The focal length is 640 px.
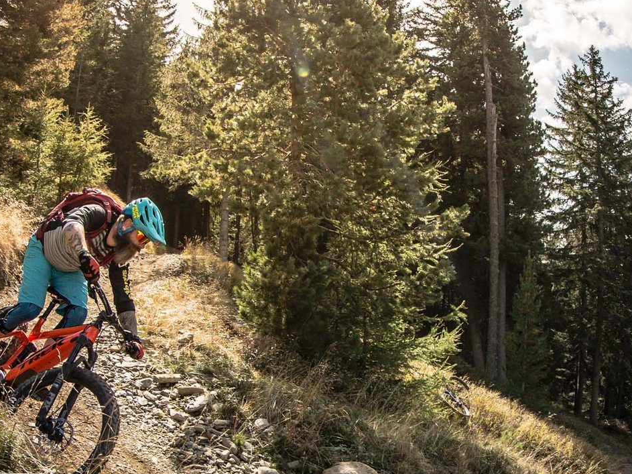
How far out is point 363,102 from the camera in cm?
1147

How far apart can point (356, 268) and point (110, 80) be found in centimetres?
3092

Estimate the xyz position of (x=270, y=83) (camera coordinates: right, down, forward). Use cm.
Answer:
(-77, -270, 1192)

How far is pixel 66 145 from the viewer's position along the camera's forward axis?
18.8 m

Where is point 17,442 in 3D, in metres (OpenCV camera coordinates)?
(-2.17, 1.52, 4.75)

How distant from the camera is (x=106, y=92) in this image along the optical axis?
38.0m

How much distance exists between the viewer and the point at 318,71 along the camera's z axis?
37.8 feet

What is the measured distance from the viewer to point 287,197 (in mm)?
10610

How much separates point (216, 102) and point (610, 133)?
81.4 feet

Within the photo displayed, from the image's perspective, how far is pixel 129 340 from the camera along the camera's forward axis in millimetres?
5375

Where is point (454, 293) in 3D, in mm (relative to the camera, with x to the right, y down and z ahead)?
(6576, 2686, 29488)

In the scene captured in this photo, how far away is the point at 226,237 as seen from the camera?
76.0ft

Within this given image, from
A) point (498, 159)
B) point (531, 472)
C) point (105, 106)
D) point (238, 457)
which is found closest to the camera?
point (238, 457)

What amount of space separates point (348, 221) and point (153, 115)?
28.3 meters

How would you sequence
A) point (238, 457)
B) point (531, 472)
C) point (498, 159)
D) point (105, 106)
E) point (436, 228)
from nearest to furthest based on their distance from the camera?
1. point (238, 457)
2. point (531, 472)
3. point (436, 228)
4. point (498, 159)
5. point (105, 106)

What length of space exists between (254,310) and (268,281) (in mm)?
610

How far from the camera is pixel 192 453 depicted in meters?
6.98

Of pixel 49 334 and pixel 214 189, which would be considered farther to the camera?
pixel 214 189

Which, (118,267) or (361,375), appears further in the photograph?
(361,375)

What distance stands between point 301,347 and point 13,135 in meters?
11.5

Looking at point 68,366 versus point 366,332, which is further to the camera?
point 366,332

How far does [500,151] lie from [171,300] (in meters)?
18.0

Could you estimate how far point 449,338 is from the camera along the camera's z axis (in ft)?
41.1
